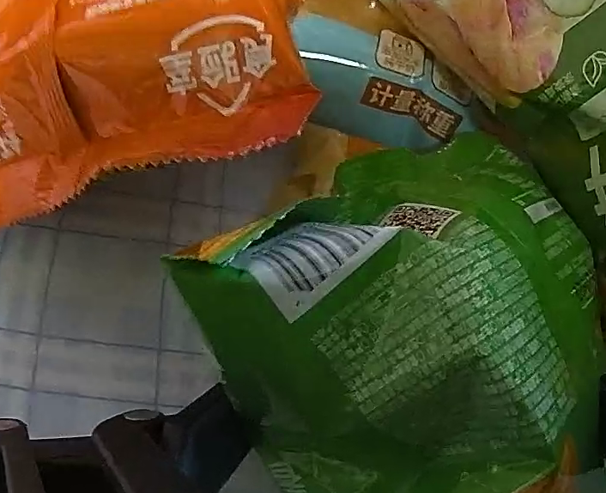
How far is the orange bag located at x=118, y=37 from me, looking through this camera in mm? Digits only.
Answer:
130
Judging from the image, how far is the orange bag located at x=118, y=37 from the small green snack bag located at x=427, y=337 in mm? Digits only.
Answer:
90
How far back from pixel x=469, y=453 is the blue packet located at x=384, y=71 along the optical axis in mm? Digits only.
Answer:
68
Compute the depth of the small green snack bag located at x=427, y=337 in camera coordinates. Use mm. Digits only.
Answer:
101
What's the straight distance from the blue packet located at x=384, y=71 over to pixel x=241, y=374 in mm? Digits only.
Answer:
97
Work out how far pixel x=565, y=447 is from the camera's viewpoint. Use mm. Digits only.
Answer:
104
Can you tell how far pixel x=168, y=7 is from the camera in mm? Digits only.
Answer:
130
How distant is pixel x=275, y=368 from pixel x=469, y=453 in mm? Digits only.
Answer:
36
